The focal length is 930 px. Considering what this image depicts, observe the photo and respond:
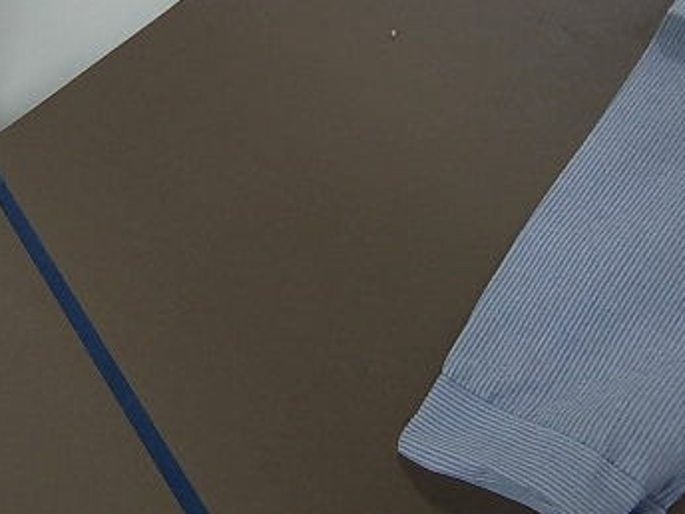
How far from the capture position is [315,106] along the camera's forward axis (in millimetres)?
548

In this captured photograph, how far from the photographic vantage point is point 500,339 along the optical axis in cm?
47.3

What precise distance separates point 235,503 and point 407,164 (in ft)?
0.667

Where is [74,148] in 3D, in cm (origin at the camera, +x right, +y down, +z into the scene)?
(-16.8, -6.8, 56.8)

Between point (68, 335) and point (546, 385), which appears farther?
point (68, 335)

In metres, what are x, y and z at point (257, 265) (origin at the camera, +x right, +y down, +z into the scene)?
(-0.047, 0.005, 0.514)

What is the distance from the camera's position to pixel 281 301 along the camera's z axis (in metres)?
0.504

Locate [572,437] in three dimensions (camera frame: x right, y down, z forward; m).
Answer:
(0.103, 0.081, 0.437)

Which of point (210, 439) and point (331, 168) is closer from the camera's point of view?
point (210, 439)

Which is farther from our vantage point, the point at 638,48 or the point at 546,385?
the point at 638,48

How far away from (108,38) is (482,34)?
0.335 meters

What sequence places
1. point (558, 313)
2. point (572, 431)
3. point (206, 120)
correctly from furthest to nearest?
point (206, 120), point (558, 313), point (572, 431)

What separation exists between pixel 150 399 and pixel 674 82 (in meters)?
0.328

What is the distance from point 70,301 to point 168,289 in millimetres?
60

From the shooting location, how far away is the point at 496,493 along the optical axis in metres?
0.448

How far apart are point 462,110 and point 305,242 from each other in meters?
0.117

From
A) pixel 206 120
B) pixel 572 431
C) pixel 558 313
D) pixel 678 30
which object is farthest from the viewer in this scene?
pixel 206 120

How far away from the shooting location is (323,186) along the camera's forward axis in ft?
1.727

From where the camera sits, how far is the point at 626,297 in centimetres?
47.0

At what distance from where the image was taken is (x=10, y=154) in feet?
1.885

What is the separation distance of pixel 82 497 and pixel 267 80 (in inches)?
10.34

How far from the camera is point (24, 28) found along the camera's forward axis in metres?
0.754

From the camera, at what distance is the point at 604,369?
458 mm
